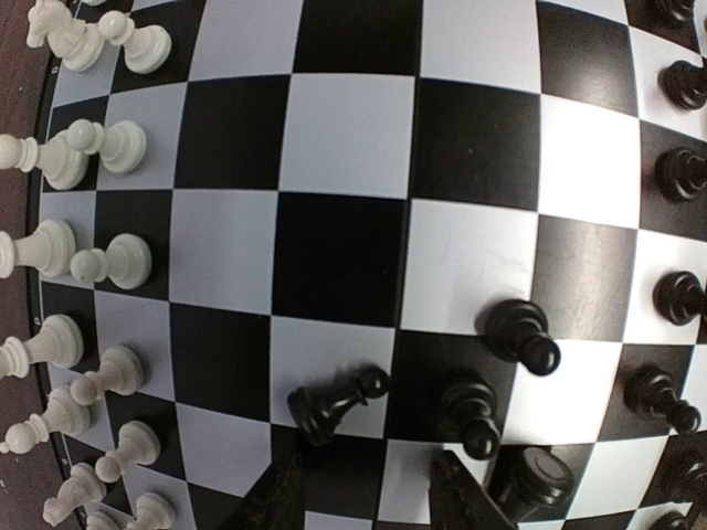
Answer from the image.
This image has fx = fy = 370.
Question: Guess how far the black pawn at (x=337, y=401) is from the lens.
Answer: Approximately 8.8 centimetres.

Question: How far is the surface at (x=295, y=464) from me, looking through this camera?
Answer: That's 8.6 centimetres.

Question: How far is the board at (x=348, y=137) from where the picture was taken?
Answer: The camera is 8.7 centimetres from the board at (x=348, y=137).

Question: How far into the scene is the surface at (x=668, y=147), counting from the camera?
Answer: I'd say 7.8 centimetres.

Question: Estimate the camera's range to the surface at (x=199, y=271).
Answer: 9.4 centimetres, roughly.

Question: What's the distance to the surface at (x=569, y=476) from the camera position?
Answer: 8.0 centimetres or so.

